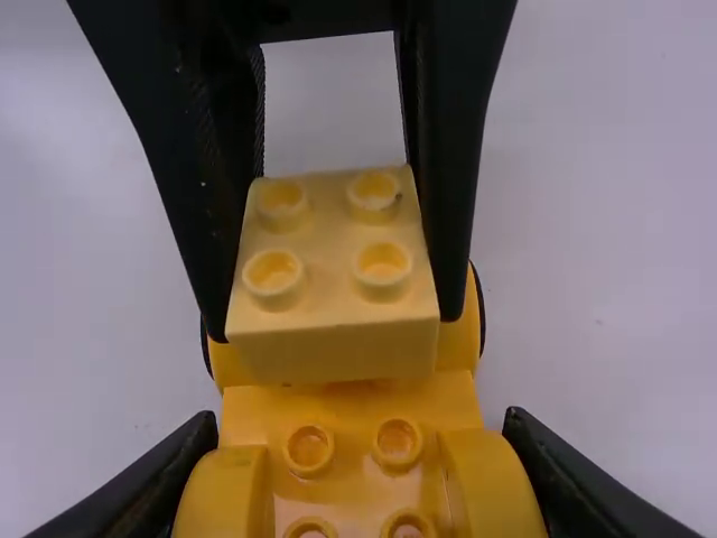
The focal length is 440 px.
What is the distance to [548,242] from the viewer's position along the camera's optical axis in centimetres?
13.6

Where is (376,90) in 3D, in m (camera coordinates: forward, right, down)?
(0.188, 0.007, -0.079)

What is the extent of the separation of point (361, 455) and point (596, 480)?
3.7 centimetres

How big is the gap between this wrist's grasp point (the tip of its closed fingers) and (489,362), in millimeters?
39

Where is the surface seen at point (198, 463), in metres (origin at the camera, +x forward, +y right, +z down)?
(0.075, -0.028, 0.033)

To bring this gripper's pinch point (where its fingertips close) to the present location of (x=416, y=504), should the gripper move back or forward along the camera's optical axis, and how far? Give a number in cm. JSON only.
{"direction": "back", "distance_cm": 2.1}

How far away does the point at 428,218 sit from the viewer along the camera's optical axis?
70mm

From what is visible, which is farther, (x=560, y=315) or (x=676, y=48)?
(x=676, y=48)

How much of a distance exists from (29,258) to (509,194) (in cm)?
15.7

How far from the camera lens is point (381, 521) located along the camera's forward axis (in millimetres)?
72

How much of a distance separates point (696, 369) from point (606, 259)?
1.47 inches

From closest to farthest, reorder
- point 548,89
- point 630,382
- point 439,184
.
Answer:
point 439,184 < point 630,382 < point 548,89

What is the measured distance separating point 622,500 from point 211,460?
62mm

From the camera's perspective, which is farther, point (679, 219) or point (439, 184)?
point (679, 219)

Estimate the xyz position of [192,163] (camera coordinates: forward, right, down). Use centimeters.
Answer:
(6.4, -2.5, -1.6)

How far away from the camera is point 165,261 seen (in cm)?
13.6

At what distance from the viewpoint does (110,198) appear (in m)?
0.153

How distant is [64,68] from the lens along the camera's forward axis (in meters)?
0.206

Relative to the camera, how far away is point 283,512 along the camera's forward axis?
74mm

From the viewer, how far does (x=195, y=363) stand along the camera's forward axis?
115 mm

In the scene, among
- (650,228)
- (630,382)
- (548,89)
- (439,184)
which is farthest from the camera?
(548,89)

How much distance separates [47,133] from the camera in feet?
0.579

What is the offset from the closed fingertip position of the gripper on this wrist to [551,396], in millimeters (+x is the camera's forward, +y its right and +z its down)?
(12, 46, -5)

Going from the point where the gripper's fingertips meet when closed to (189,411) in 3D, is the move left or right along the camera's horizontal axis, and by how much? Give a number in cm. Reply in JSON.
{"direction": "left", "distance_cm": 4.2}

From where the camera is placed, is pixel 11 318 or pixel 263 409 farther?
pixel 11 318

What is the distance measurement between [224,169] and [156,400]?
0.225 ft

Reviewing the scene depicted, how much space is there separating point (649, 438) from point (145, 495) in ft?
0.345
